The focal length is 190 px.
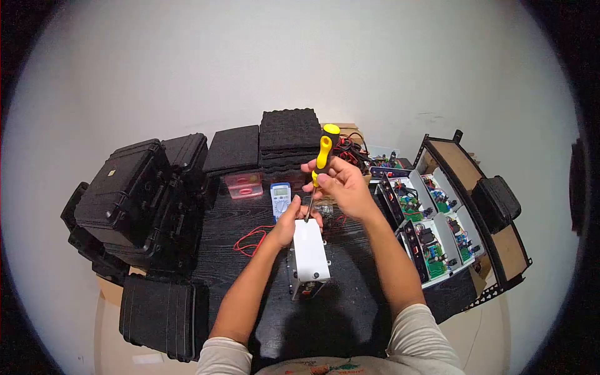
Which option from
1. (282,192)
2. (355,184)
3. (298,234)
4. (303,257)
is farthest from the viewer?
(282,192)

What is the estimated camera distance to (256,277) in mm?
368

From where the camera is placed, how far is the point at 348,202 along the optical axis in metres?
0.311

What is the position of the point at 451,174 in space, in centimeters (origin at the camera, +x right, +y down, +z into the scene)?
(73.2, -6.0, 65.3)

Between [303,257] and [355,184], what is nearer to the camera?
[355,184]

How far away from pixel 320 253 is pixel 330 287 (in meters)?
0.212

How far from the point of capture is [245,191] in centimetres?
71.9

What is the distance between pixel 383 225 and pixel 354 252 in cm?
29.2

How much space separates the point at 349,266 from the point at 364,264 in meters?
0.048

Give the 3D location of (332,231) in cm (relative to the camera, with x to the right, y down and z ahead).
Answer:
(13.3, 14.8, 62.0)

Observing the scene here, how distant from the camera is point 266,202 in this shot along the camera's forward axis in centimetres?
73.1

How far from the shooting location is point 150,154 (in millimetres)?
361

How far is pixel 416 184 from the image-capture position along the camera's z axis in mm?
621

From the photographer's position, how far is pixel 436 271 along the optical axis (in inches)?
16.11

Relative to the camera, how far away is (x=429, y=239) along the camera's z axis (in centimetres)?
47.5

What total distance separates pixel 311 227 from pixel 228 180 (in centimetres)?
39.6

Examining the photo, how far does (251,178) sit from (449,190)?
0.788 metres

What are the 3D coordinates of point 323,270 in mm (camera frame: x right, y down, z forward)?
(59, 157, 337)

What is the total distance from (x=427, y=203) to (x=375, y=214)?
419mm

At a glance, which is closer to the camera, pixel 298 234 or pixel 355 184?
pixel 355 184

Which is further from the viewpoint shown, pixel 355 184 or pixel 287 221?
pixel 287 221

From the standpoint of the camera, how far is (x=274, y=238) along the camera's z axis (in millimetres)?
388

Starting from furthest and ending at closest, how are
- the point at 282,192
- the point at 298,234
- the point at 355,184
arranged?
the point at 282,192, the point at 298,234, the point at 355,184
